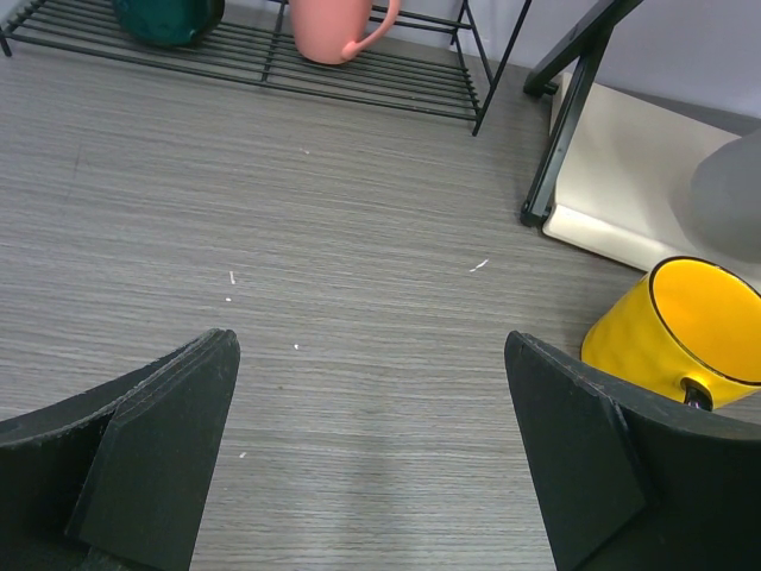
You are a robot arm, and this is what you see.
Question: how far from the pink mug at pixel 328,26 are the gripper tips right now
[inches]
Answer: 15.2

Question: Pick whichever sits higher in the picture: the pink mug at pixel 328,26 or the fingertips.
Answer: the pink mug at pixel 328,26

